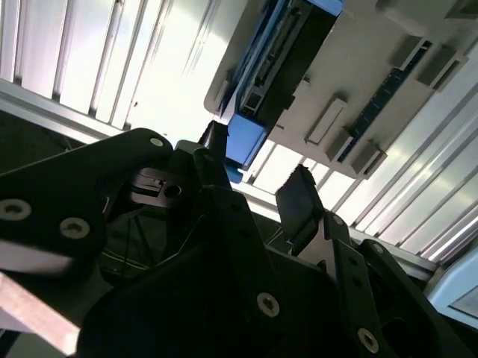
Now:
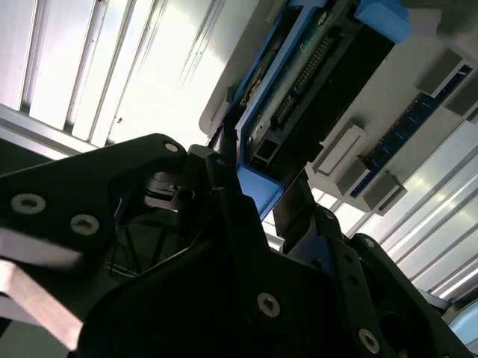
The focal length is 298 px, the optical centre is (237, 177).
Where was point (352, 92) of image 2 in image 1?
[310, 53]
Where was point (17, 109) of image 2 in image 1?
[49, 97]
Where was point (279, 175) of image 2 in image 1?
[263, 120]
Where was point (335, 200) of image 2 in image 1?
[327, 169]
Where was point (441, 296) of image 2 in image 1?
[429, 258]
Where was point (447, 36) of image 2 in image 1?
[381, 12]
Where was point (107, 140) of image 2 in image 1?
[125, 122]
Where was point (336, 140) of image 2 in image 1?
[322, 113]
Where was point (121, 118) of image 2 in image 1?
[137, 103]
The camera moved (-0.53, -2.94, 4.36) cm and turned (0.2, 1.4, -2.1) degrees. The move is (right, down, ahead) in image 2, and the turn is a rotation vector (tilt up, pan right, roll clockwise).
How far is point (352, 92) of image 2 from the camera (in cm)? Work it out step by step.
Same point in image 1: (310, 53)
Lens distortion: small
Without the rotation = (310, 53) rotated by (-0.2, -1.4, 2.1) degrees = (307, 58)
Shift in x = 307 - 352 = -45 px
Pixels from centre = 307 - 237 = 70 px
Depth = (focal length · move right - pixels from centre · move ahead) / shift = (298 · (-0.53) - 70 · 4.36) / (-45) = (-157.94 - 305.2) / (-45) = -463.14 / (-45) = 10.3 cm
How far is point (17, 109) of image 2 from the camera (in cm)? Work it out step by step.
Same point in image 1: (49, 97)
Lens distortion: small
Without the rotation = (49, 97) rotated by (-0.2, -1.4, 2.1) degrees = (42, 90)
Shift in x = 42 - 17 = 25 px
Pixels from centre = 42 - 237 = -195 px
Depth = (focal length · move right - pixels from centre · move ahead) / shift = (298 · (-0.53) - (-195) · 4.36) / 25 = (-157.94 - (-850.2)) / 25 = 692.26 / 25 = 27.7 cm
